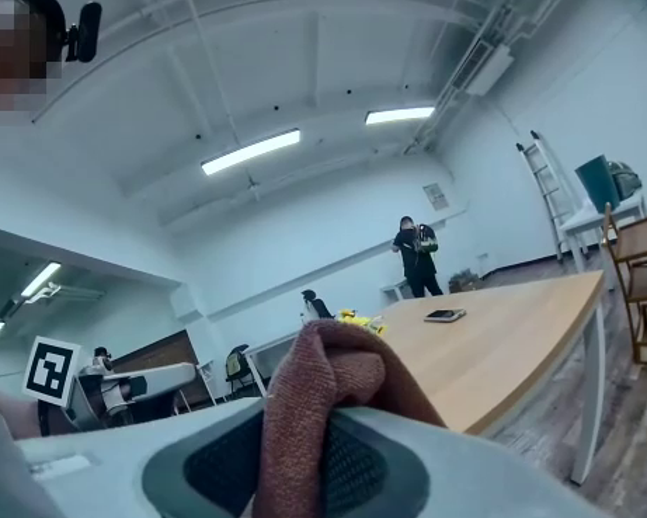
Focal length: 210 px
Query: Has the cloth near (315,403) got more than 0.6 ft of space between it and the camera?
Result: Nope
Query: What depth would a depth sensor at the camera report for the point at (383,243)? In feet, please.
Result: 12.1
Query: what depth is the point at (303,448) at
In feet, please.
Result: 0.2
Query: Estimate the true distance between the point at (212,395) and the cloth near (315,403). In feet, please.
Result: 12.4
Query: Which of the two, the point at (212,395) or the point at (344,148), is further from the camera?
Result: point at (344,148)
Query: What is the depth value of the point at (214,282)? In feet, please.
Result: 10.2
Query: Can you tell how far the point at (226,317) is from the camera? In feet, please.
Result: 10.1
